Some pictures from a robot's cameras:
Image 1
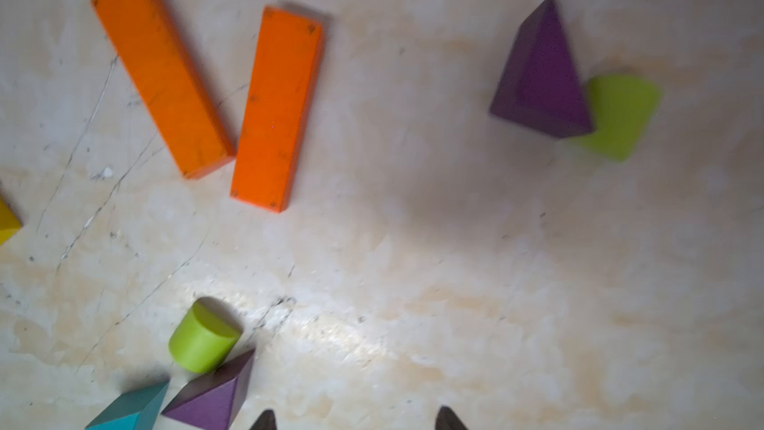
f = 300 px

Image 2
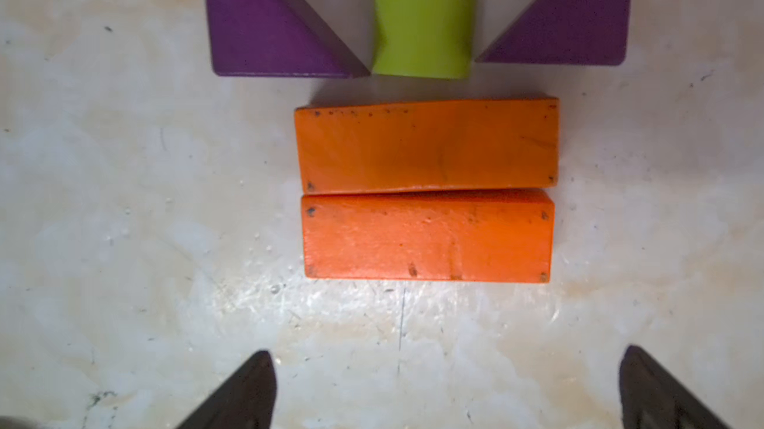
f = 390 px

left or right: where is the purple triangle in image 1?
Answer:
Right.
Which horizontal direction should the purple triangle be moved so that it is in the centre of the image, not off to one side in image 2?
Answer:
Left.
